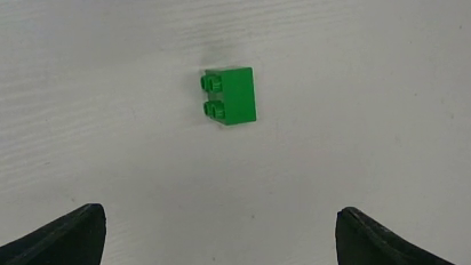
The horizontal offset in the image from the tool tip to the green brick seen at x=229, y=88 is 0.003 metres right.
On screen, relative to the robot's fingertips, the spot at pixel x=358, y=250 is lower.
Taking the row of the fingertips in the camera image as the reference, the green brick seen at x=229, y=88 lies above it.
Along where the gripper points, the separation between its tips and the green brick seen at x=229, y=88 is 0.111 metres.
